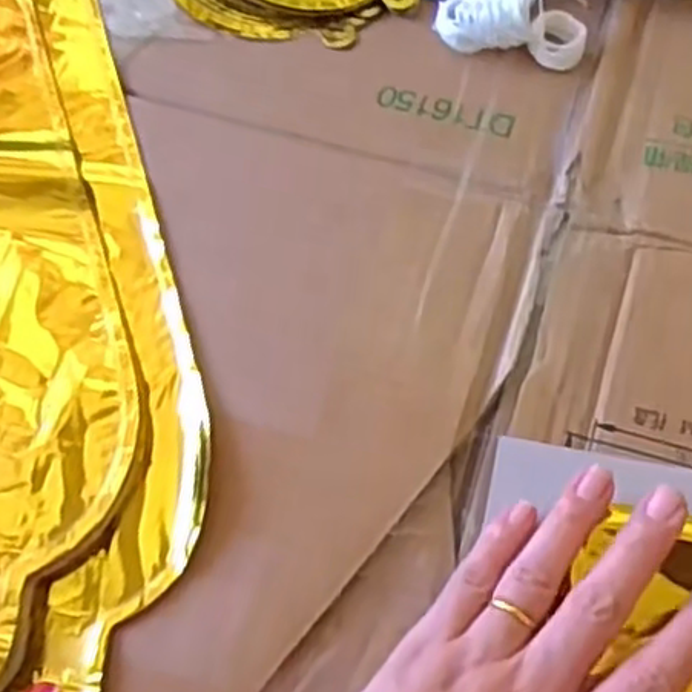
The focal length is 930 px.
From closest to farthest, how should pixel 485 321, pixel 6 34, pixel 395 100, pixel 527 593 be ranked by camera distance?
pixel 527 593
pixel 485 321
pixel 395 100
pixel 6 34

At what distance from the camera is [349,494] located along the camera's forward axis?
349mm

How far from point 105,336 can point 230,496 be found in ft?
0.282

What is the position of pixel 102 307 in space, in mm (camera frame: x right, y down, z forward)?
(-98, -16, 390)

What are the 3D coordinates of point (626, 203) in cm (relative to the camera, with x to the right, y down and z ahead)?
(12.0, -6.1, 38.7)

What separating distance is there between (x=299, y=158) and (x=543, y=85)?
118mm

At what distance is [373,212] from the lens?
0.398 meters

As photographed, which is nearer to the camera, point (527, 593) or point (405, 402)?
point (527, 593)

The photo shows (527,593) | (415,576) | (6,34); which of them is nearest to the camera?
(527,593)

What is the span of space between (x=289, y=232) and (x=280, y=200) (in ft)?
0.055

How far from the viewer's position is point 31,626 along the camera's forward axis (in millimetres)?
345

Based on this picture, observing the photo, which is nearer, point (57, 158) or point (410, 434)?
point (410, 434)

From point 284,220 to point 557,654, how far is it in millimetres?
207

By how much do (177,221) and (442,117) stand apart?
0.418 feet

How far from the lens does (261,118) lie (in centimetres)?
42.9

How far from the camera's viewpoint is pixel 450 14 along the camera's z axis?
16.87 inches

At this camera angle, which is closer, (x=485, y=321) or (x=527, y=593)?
(x=527, y=593)

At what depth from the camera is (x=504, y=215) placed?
392mm

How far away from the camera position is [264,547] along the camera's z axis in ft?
1.135

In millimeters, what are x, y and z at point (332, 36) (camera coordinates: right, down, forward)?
(-6, -150, 448)

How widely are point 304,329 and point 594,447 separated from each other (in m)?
0.123

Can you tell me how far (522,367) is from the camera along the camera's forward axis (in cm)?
36.5

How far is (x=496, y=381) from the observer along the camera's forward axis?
0.364m
